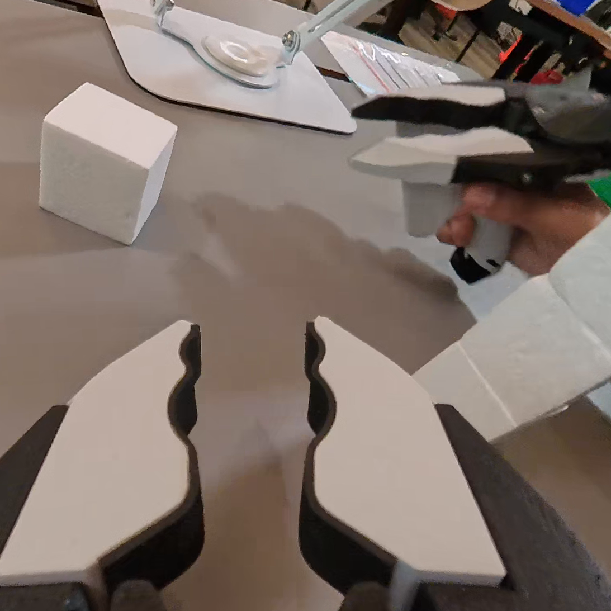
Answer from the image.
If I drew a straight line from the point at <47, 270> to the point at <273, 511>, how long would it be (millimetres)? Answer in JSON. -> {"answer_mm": 151}
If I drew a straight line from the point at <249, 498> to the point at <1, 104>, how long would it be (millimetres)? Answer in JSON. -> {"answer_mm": 266}
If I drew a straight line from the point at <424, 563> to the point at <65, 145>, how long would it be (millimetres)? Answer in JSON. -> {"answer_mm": 217}
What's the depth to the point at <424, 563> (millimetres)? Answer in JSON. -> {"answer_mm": 62}
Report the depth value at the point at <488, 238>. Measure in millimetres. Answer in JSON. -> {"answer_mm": 311}
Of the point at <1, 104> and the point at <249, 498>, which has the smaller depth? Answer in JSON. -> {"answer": "point at <249, 498>"}
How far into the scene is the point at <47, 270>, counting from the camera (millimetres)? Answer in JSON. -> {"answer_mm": 203}
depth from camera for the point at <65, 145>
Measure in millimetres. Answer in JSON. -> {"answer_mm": 202}
